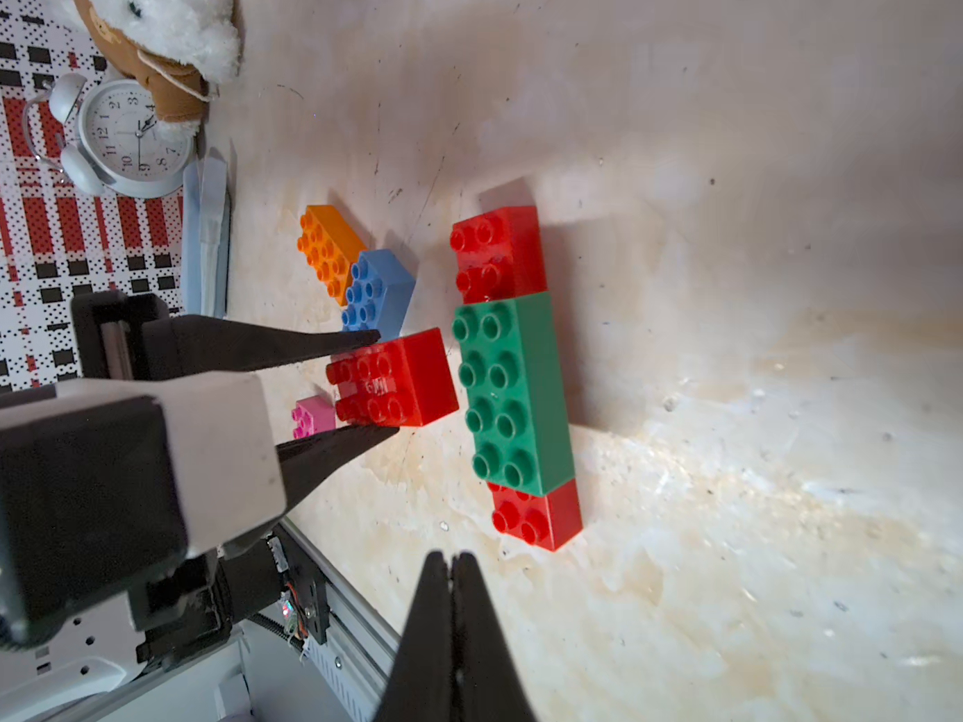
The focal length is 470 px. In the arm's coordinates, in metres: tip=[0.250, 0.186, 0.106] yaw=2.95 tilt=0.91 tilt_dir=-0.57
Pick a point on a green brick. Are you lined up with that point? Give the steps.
Green brick: at (516, 393)
Where the gripper would land if lowered straight down: (671, 444)
Error right in the picture: about -0.037 m
Error up in the picture: about 0.015 m
Picture right, in the arm's axes = (cos(yaw), sin(yaw)) = (cos(2.95), sin(2.95)) = (-0.982, 0.190)
Picture up, in the arm's axes = (-sin(yaw), cos(yaw)) = (-0.190, -0.982)
Move = error right * picture right + error up * picture up = -0.037 * (-0.982, 0.190) + 0.015 * (-0.190, -0.982) = (0.033, -0.022) m
Target = tip + move = (0.250, 0.186) + (0.033, -0.022) = (0.283, 0.164) m
Distance to move = sqrt(0.033^2 + (-0.022)^2) = 0.040 m
Lined up (within 0.02 m)? 0.040 >= 0.02, so no
